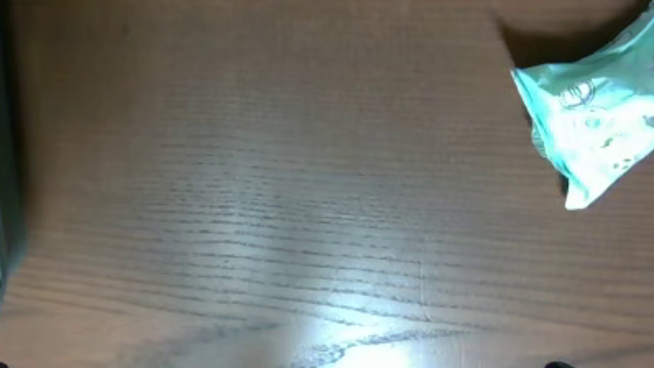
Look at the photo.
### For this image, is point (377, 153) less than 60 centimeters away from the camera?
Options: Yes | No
Yes

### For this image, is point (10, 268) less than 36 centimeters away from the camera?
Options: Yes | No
Yes

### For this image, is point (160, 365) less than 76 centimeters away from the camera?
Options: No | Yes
Yes

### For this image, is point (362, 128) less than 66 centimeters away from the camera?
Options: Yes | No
Yes

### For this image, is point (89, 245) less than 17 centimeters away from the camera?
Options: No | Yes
No

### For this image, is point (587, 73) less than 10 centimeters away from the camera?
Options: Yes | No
No

